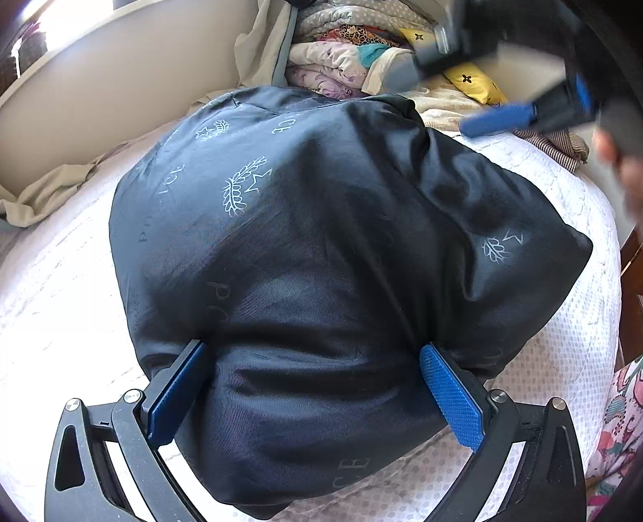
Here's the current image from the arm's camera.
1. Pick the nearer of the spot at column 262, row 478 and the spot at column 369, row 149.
The spot at column 262, row 478 is nearer the lens.
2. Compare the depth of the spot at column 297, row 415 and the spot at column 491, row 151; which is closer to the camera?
The spot at column 297, row 415 is the nearer one.
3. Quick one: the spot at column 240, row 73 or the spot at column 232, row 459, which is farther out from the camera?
The spot at column 240, row 73 is more distant.
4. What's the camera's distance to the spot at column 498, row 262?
Roughly 94 millimeters from the viewpoint.
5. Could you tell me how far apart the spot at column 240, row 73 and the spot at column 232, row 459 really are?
About 960 millimeters, straight-line.
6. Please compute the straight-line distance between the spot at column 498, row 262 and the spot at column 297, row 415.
My estimate is 108 millimeters.
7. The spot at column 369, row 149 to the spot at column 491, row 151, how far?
Estimated: 392 millimeters.
